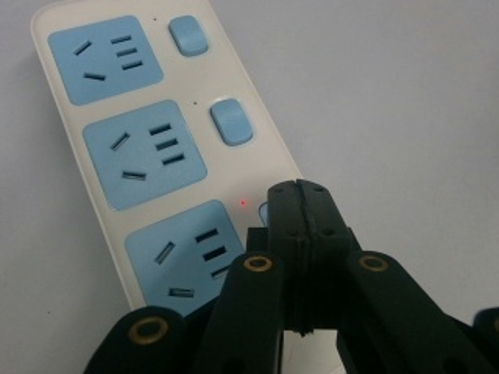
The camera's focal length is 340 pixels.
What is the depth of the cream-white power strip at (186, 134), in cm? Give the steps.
True span ≈ 6.9 cm
Edges: (82, 173), (262, 106)
Span in pixels = sqrt((262 - 82)^2 + (173 - 106)^2) = 192 px
Distance = focal length * true span / span in pixels = 340 * 6.9 / 192 = 12.2 cm
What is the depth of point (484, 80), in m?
0.196
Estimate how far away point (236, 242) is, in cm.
11.5
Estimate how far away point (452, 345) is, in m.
0.051
